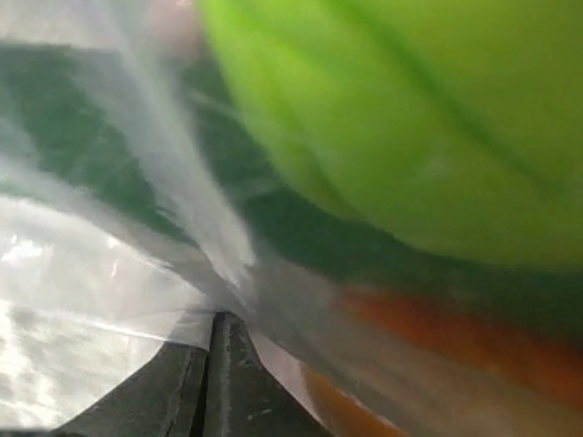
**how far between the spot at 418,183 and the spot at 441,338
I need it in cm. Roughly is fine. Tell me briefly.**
Estimated: 4 centimetres.

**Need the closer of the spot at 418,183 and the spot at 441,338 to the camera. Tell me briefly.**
The spot at 418,183 is the nearer one.

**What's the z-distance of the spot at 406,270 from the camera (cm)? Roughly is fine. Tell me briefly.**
About 13 centimetres.

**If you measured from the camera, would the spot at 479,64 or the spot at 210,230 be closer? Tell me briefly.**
The spot at 479,64 is closer to the camera.

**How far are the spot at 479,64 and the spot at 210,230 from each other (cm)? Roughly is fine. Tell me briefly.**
Looks like 6 centimetres.

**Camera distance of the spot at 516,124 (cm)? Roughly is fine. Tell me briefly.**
Its depth is about 11 centimetres.

